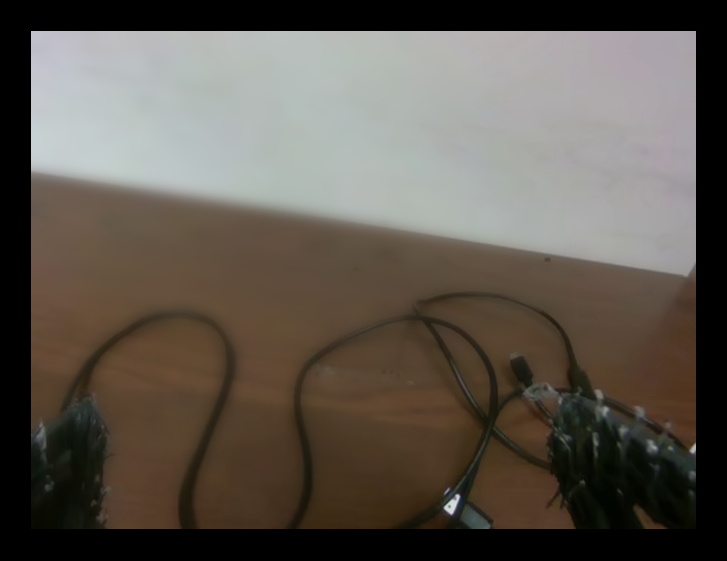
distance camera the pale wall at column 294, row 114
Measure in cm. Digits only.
53.5
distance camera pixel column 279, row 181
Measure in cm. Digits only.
57.6
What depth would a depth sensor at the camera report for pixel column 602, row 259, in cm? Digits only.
66.9
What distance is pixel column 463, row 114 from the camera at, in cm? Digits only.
55.0
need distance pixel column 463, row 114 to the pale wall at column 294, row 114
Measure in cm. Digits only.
20.2
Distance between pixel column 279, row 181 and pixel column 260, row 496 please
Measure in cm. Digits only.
41.2
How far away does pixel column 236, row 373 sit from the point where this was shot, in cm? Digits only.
33.2
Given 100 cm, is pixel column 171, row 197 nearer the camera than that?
yes
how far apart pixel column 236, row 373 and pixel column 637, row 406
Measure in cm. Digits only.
33.9
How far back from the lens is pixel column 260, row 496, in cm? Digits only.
25.5
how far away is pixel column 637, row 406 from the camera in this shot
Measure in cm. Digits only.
40.7
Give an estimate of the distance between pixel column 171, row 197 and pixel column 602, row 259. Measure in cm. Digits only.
60.2
